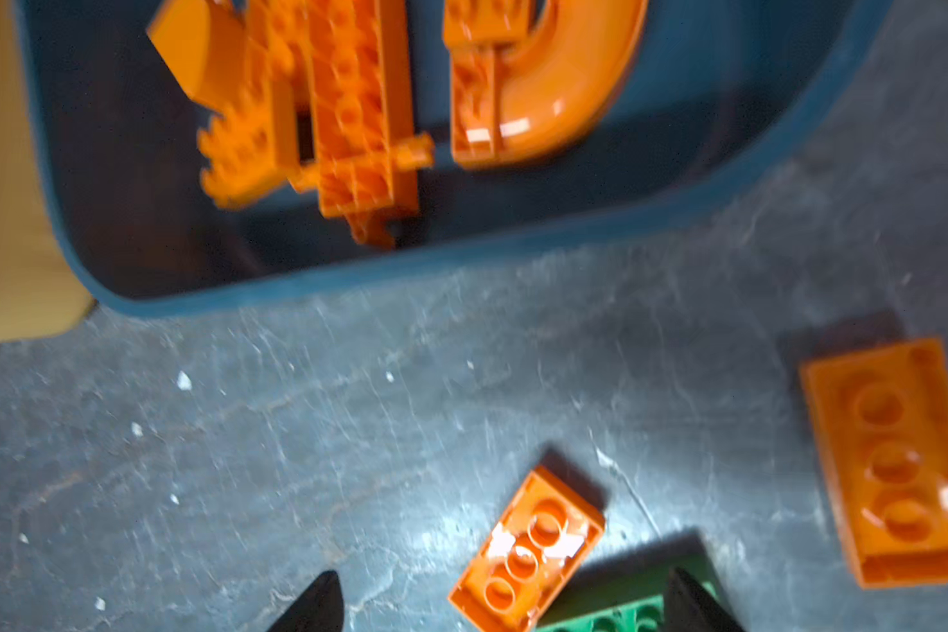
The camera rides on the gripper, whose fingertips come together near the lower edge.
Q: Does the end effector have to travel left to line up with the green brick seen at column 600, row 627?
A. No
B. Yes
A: A. No
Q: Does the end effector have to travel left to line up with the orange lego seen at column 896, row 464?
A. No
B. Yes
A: A. No
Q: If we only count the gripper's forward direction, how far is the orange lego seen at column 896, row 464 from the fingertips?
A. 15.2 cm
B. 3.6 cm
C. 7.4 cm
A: B. 3.6 cm
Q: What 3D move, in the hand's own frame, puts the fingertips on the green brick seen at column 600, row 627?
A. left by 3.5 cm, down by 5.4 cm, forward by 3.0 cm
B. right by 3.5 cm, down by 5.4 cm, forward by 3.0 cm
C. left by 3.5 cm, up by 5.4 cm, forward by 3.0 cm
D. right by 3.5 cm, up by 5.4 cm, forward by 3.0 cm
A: B. right by 3.5 cm, down by 5.4 cm, forward by 3.0 cm
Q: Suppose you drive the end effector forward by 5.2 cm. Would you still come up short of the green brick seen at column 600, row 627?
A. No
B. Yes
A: A. No
